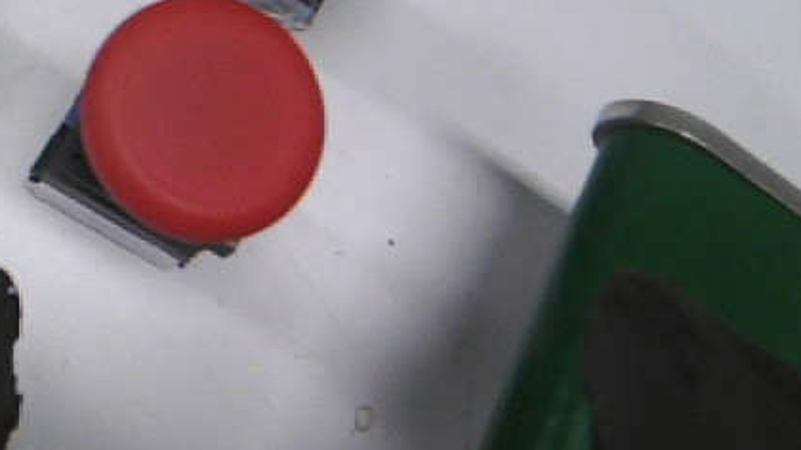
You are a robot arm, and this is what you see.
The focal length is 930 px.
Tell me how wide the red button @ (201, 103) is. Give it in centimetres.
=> I'd estimate 3.8 cm.
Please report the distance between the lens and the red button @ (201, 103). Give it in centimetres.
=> Close to 14.2 cm.
